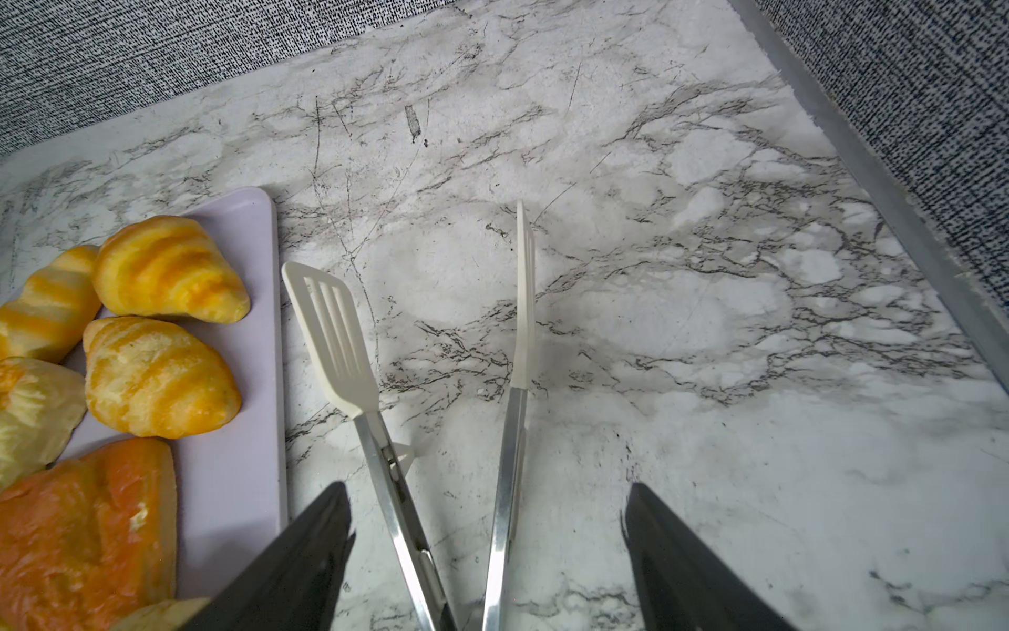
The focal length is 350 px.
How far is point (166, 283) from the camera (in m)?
0.250
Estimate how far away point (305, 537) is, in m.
0.074
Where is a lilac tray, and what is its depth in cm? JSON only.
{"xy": [229, 463], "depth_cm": 23.1}
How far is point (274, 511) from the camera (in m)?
0.213
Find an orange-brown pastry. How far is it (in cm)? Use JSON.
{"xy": [163, 270], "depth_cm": 25.2}
